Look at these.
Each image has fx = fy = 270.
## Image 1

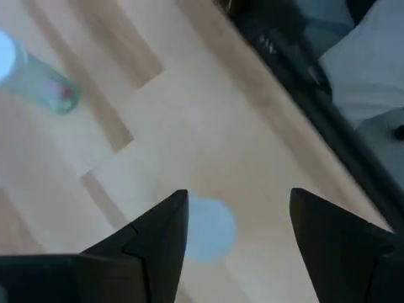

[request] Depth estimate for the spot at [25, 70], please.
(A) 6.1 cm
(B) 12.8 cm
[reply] B
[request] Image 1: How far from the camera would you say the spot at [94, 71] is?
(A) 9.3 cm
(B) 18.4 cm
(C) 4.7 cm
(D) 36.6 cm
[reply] B
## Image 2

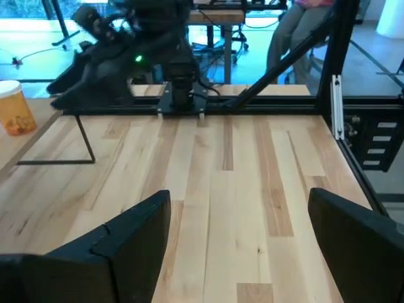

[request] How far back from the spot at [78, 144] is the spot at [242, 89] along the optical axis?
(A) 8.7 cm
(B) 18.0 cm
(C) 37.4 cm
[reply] B
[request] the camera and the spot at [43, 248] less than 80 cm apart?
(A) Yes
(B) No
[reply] A
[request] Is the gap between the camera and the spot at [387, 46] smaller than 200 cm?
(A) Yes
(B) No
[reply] B
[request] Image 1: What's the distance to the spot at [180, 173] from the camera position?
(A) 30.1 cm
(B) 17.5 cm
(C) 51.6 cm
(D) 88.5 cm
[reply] B
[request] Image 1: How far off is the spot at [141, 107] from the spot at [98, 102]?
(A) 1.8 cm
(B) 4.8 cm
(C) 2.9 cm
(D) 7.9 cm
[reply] C
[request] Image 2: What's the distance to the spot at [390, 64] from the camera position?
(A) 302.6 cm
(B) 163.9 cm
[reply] A
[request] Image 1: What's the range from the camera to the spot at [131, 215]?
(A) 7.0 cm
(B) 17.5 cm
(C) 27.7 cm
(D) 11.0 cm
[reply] B
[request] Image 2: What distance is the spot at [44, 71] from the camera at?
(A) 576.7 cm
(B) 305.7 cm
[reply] B
